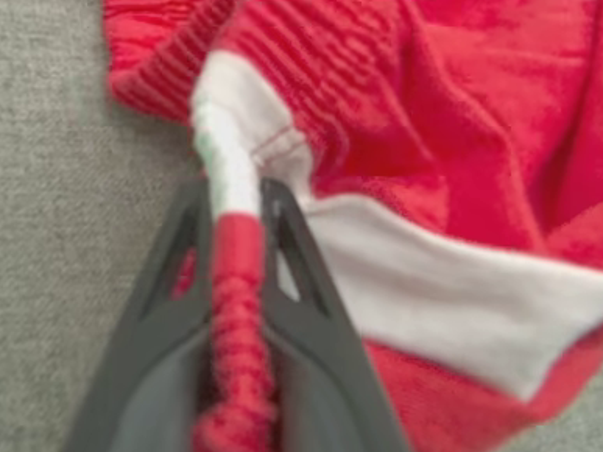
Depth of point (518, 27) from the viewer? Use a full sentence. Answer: The range from the camera to point (518, 27) is 15.2 centimeters.
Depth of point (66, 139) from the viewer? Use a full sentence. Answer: The range from the camera to point (66, 139) is 13.3 centimeters.
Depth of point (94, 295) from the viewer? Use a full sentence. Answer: The range from the camera to point (94, 295) is 12.5 centimeters.
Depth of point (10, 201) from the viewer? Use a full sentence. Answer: The range from the camera to point (10, 201) is 12.3 centimeters.
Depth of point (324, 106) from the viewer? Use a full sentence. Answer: The range from the camera to point (324, 106) is 11.6 centimeters.
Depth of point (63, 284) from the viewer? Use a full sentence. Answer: The range from the camera to point (63, 284) is 12.3 centimeters.
